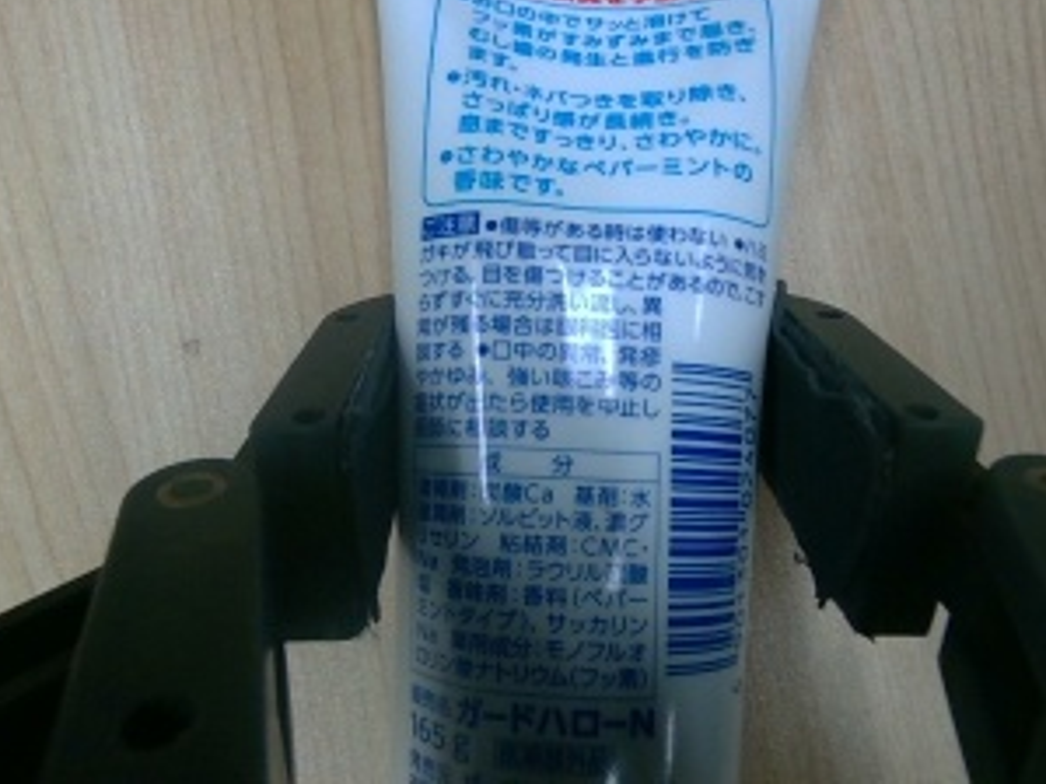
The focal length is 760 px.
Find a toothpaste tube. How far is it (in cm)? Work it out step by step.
Location: (582, 295)
Endpoints: (400, 363), (764, 363)
Size in the image = 764 − 400 = 364 px
Physical size ≈ 4.1 cm
Distance from the camera = focal length × physical size / size in the image = 760 × 4.1 / 364 = 8.6 cm
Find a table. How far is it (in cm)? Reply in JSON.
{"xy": [50, 208], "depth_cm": 11.3}
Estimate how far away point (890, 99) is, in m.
0.11
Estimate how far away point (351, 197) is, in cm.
11.2
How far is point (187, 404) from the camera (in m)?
0.11
